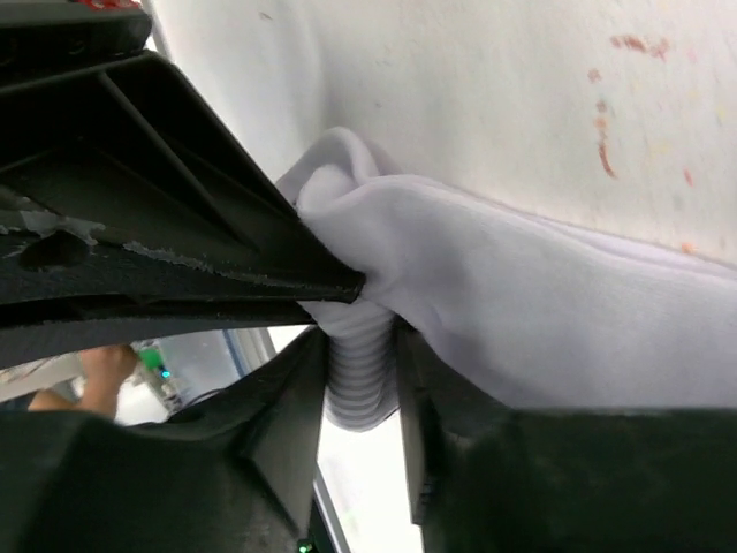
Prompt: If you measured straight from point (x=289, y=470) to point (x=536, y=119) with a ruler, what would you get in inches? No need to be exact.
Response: About 3 in, straight-line.

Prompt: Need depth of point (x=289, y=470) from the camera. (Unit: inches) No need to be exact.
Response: Depth: 3 in.

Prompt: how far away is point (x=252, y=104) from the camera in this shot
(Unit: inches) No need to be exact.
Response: Roughly 7 in from the viewpoint.

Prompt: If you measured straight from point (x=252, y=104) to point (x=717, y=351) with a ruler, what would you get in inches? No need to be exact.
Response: The distance is about 7 in.

